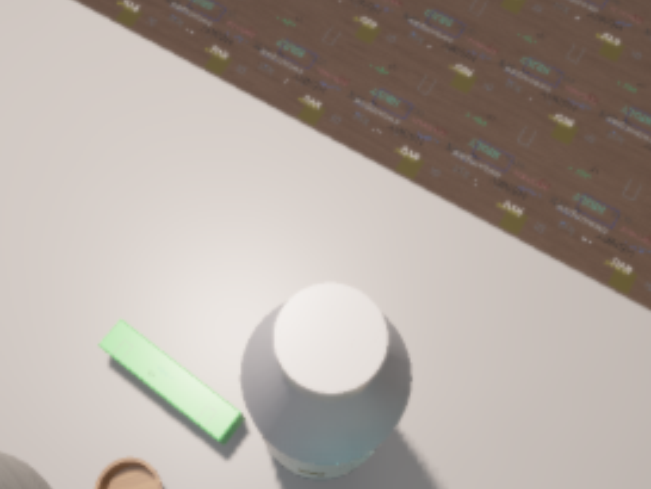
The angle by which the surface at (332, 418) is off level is 64 degrees.
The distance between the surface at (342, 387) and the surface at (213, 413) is 0.147 meters.
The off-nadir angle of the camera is 22 degrees.
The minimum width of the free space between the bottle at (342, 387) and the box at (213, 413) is 0.008 meters.
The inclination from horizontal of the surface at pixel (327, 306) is 0 degrees.
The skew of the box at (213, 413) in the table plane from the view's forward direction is 57 degrees.
